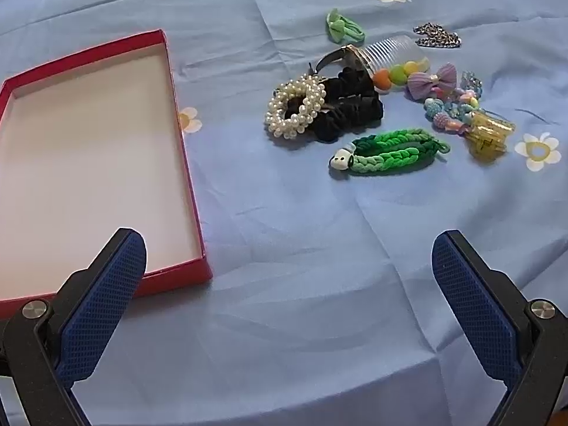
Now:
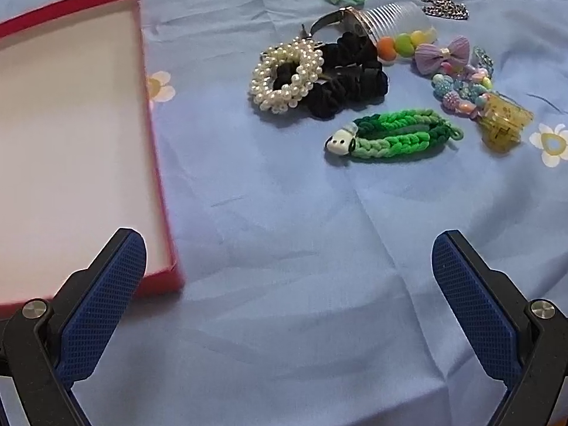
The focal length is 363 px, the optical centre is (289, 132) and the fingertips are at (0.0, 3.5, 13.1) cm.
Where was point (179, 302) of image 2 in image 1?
[208, 291]
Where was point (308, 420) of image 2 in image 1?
[317, 385]
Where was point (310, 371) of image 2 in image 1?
[319, 344]
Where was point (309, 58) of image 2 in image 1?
[313, 91]
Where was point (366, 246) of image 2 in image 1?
[364, 243]
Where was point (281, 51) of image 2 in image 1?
[290, 86]
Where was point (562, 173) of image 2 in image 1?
[546, 176]
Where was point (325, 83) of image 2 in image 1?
[328, 112]
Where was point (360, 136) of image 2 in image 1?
[358, 153]
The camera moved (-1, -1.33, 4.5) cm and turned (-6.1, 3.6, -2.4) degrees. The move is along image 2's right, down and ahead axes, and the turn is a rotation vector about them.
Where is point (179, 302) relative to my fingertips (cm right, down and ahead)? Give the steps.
Match in image 1: (208, 291)
Lens distortion: noticeable, but triangulation still works here
Without the rotation = (208, 291) rotated by (6.1, -3.6, 2.4) degrees = (182, 245)
Disparity in y = 245 - 302 = -57 px
Pixels from centre = 245 - 132 = 113 px
Depth = (focal length * move down - pixels from centre * move ahead) / disparity = (363 * (-1.33) - 113 * 4.5) / (-57) = (-482.79 - 508.5) / (-57) = -991.29 / (-57) = 17.4 cm
Right of the camera: about -5.9 cm
Down from the camera: about 9.1 cm
Offset = (right, down, depth) - fingertips = (-5.9, 9.1, 17.4) - (0.0, 3.5, 13.1) = (-5.9, 5.6, 4.3) cm
Between the fingers? no
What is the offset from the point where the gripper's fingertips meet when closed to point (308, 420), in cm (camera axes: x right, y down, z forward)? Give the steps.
Match in image 1: (317, 385)
Lens distortion: too large to triangulate
Depth by eye: about 12.6 cm
Right of the camera: about 0.9 cm
Down from the camera: about 13.0 cm
Offset = (right, down, depth) - fingertips = (0.9, 13.0, 12.6) - (0.0, 3.5, 13.1) = (0.9, 9.5, -0.5) cm
Between the fingers? no
